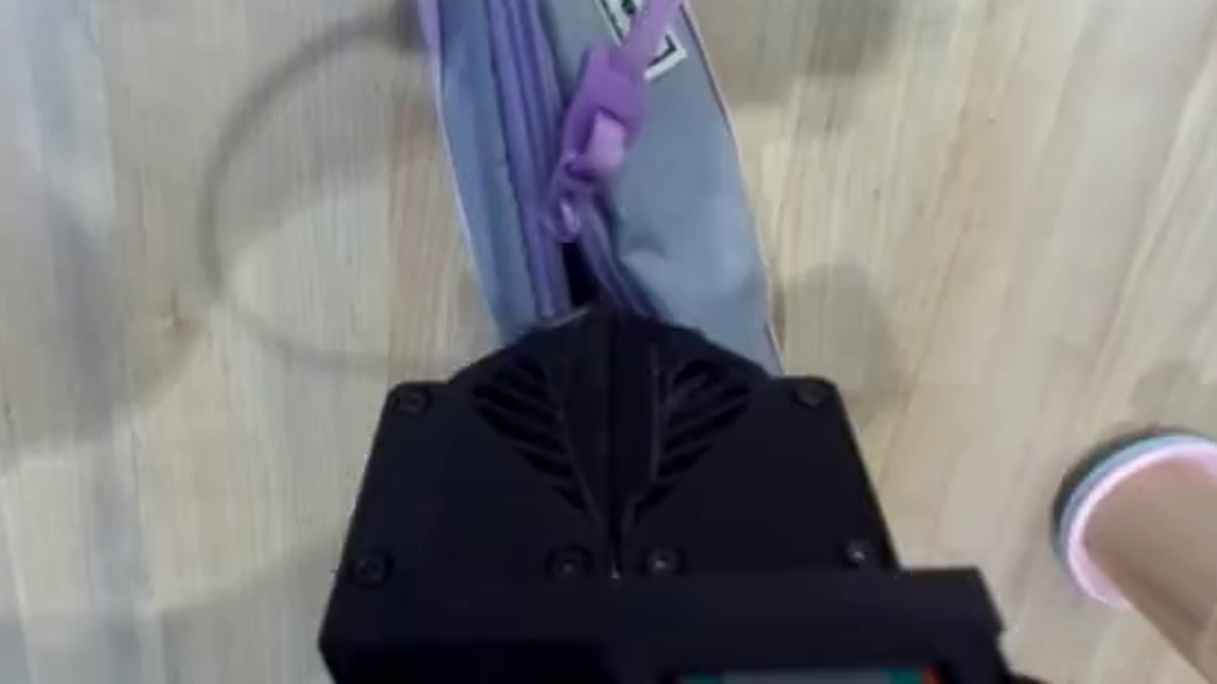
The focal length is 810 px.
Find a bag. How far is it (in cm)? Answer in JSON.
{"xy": [586, 129], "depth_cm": 17.8}
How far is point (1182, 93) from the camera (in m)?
0.28
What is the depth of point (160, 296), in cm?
28.6
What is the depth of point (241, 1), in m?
0.25
